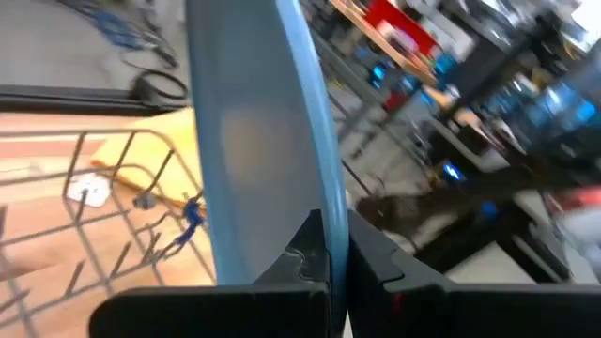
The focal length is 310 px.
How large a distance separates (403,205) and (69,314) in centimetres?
44.4

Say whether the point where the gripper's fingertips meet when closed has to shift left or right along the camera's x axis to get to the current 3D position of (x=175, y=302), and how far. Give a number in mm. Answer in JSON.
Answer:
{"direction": "left", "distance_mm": 25}

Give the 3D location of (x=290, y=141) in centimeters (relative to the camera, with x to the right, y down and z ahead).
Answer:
(-0.5, -1.2, 12.4)

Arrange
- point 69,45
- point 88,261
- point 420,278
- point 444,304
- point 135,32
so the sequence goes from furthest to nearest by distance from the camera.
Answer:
point 135,32, point 69,45, point 88,261, point 420,278, point 444,304

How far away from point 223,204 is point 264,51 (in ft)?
0.335

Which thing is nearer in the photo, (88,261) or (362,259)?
(362,259)

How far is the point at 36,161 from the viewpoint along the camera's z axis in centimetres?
35.0

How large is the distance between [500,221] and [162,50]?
2365 millimetres

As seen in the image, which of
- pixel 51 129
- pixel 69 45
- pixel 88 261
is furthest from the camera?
pixel 69 45

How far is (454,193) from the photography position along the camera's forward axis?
0.448 m

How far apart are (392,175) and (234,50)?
9.797 ft

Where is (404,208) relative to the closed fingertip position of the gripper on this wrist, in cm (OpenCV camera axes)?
(15.4, 4.1, 38.5)

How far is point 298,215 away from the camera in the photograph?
0.412 feet

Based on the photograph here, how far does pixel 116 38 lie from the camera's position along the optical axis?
2009 millimetres

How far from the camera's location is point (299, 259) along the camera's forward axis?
0.069m

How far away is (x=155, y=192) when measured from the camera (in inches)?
16.36

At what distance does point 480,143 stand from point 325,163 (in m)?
0.991

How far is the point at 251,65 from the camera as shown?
0.141 m

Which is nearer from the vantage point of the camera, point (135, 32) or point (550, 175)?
point (550, 175)

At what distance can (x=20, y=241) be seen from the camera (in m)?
0.290

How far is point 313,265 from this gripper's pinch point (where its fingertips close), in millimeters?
45

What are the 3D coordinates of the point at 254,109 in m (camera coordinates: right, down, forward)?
(-0.023, -0.030, 0.148)

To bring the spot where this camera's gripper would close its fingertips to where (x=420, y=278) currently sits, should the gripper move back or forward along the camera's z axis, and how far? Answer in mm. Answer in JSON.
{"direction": "back", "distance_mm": 50}

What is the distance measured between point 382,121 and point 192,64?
2820mm

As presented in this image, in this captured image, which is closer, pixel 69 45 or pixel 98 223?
pixel 98 223

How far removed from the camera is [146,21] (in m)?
2.390

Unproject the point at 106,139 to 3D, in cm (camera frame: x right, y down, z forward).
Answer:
(-27.9, -4.7, 42.9)
